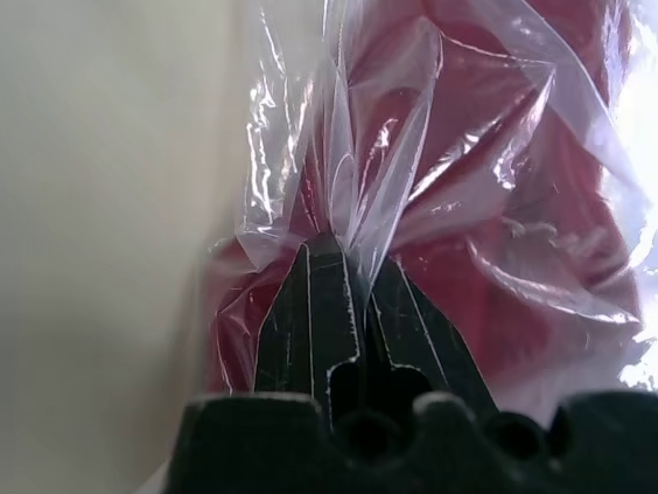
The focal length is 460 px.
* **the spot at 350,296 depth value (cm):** 7.3
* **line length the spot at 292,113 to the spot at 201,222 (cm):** 3.5
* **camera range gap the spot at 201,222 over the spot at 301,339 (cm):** 4.8
